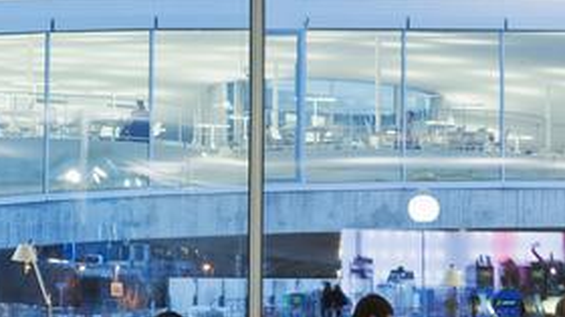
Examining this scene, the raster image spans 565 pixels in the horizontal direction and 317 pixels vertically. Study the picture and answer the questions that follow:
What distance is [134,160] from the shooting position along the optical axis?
905cm

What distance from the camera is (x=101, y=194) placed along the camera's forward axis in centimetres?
903

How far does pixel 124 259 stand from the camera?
8.97 m

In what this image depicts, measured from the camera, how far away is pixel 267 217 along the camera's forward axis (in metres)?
9.01

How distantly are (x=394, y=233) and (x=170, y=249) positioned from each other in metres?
1.29

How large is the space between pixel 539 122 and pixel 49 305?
9.91 ft

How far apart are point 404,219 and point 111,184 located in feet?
5.57

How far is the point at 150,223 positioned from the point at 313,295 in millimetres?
1025

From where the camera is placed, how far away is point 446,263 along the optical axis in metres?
9.11

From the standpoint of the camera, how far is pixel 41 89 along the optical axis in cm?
909

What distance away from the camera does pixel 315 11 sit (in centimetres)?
914

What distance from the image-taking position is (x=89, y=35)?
9.13 meters

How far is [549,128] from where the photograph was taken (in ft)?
30.2

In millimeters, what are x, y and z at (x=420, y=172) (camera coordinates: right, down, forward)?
(797, 83, 9135)

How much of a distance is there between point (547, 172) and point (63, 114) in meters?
2.83

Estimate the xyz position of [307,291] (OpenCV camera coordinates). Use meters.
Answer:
(0.14, 0.76, 9.00)

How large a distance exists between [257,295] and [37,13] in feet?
6.83

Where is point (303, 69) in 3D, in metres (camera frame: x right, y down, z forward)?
(0.12, -0.51, 9.12)
